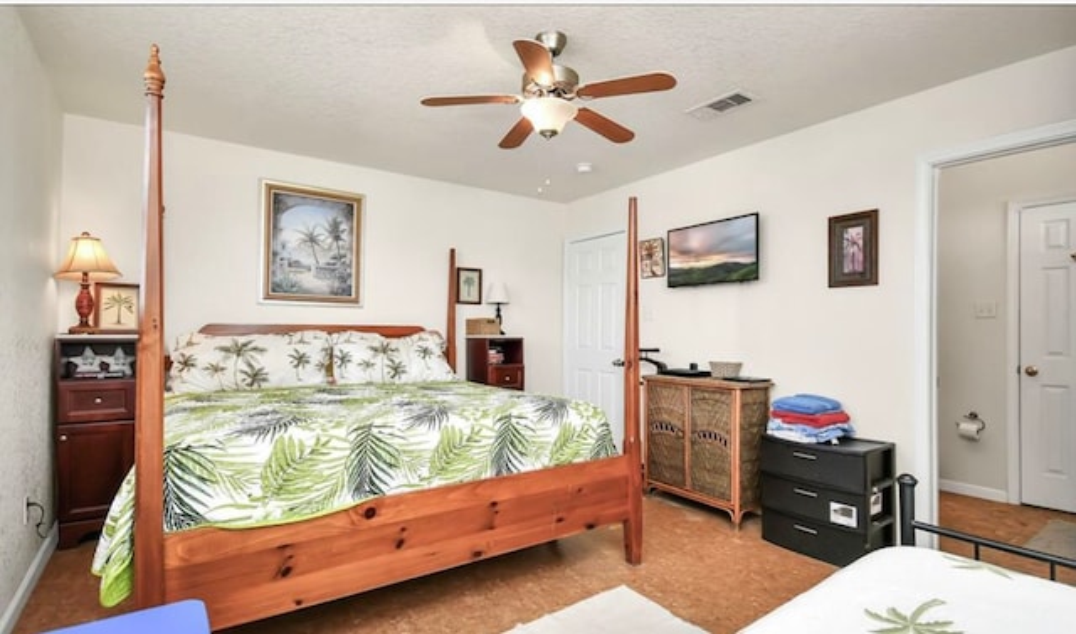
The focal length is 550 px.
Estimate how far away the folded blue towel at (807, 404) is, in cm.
305.1
